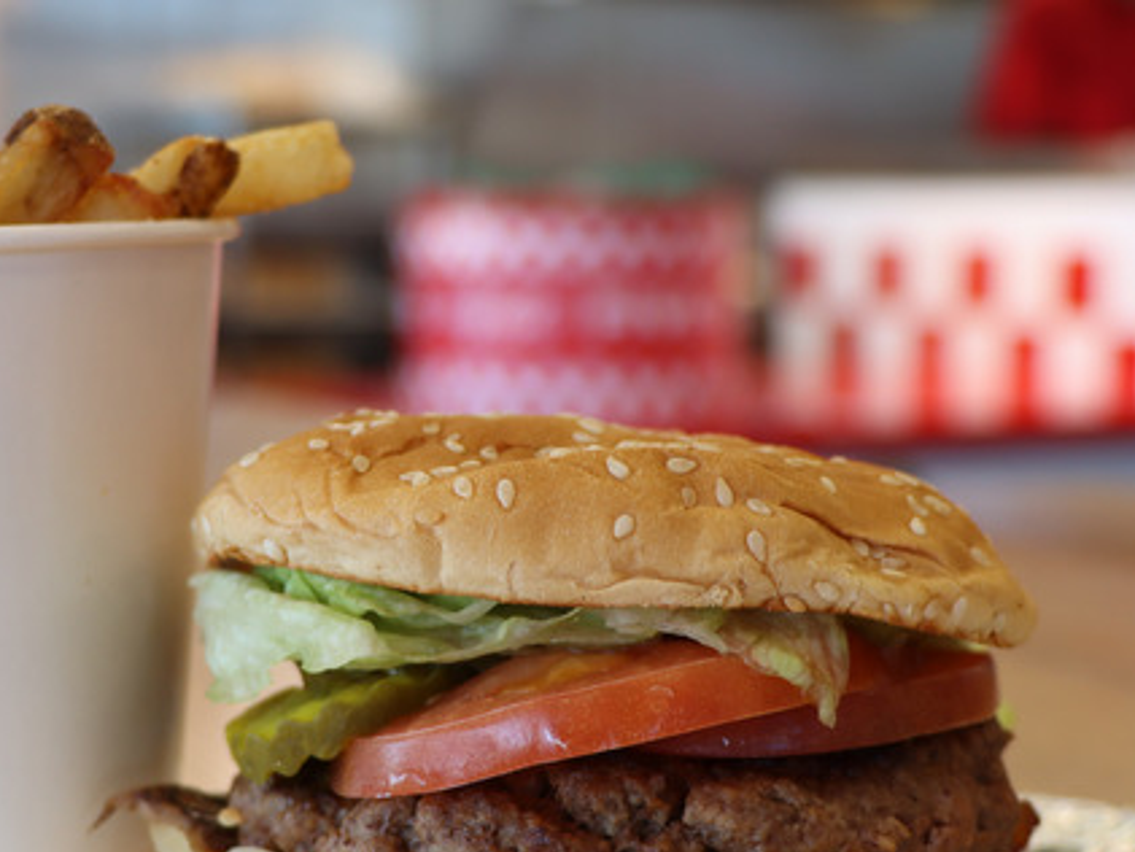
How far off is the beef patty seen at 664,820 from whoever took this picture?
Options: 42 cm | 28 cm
42 cm
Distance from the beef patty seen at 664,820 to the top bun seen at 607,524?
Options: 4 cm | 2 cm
4 cm
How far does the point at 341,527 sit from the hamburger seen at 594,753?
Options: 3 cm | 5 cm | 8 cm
5 cm
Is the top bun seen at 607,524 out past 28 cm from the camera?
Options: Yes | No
Yes
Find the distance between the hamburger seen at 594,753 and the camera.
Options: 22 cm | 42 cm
42 cm
